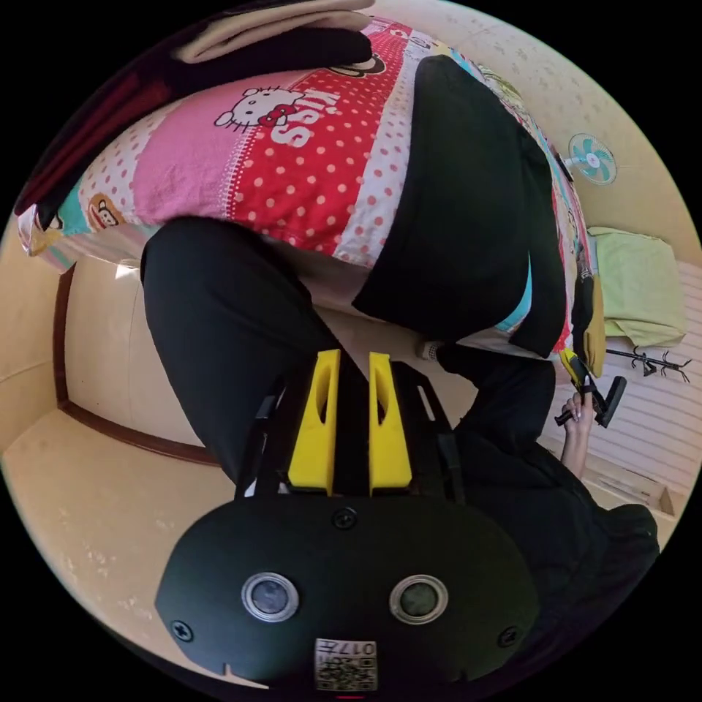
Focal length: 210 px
What's the z-distance of pixel <346, 195> from the camera?
1. 14.2 cm 2. 51.6 cm 3. 27.0 cm 4. 7.4 cm
1
What's the distance to pixel <233, 198> from the camera position?
1. 3.3 cm 2. 12.1 cm 3. 6.3 cm
2
Compare pixel <357, 213> with pixel <408, 542>: which one is closer to the camera?
1. pixel <408, 542> 2. pixel <357, 213>
1
How far from pixel <408, 542> is pixel <338, 186>?
1. 6.6 cm 2. 39.0 cm 3. 11.9 cm 4. 21.6 cm
4
What distance is pixel <339, 184> from the camera at?
1. 6.6 cm 2. 4.6 cm 3. 13.5 cm 4. 9.5 cm
3
Compare the depth of pixel <338, 186> and pixel <284, 243>; which is closer to the camera?
1. pixel <284, 243> 2. pixel <338, 186>
2
